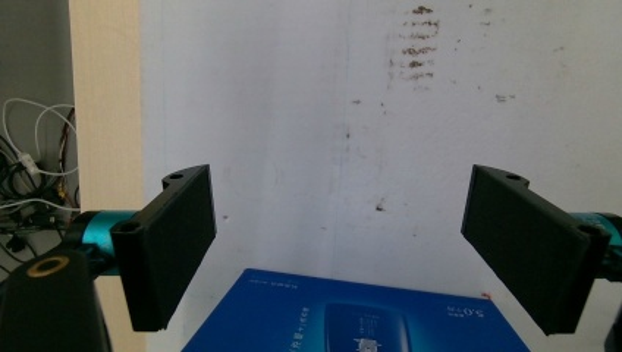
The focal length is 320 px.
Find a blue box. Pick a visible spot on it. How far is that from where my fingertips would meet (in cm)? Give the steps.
Where the fingertips would meet: at (338, 197), depth ≈ 11.4 cm
Blue box: at (352, 314), depth ≈ 26.4 cm
Ahead = object depth − fingertip depth = 26.4 − 11.4 = 15.0 cm
Right of the fingertips ≈ 2.5 cm
Down from the fingertips ≈ 10.8 cm
Straight-line distance = √(ahead² + right² + down²) = √(15.0² + 2.5² + 10.8²) = 18.7 cm
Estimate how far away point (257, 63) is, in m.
0.298
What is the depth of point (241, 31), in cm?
29.5
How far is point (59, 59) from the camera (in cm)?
101.4
